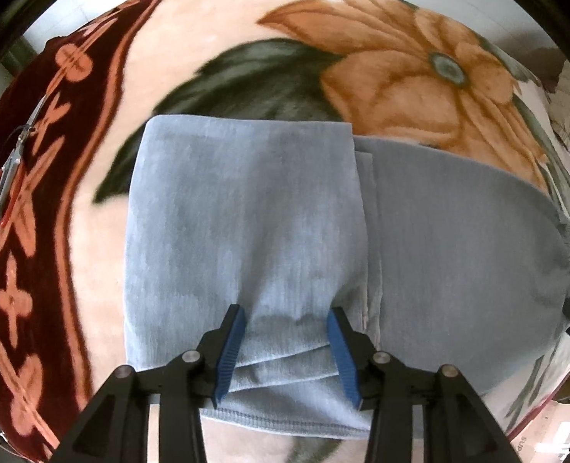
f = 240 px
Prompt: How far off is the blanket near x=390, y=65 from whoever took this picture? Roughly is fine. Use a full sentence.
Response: The blanket near x=390, y=65 sits 8 inches from the camera.

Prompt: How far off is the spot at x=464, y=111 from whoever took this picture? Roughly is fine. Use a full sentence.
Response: The spot at x=464, y=111 sits 8 inches from the camera.

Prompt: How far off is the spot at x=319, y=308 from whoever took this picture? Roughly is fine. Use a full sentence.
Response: The spot at x=319, y=308 sits 5 inches from the camera.

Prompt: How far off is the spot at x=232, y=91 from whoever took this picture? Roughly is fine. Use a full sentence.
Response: The spot at x=232, y=91 sits 7 inches from the camera.

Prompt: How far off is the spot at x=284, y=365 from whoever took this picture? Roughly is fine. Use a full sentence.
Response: The spot at x=284, y=365 sits 4 inches from the camera.

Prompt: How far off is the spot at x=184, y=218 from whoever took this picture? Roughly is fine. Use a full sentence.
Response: The spot at x=184, y=218 sits 5 inches from the camera.

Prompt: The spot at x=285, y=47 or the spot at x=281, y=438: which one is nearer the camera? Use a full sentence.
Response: When the spot at x=285, y=47 and the spot at x=281, y=438 are compared by distance to the camera, the closer is the spot at x=281, y=438.

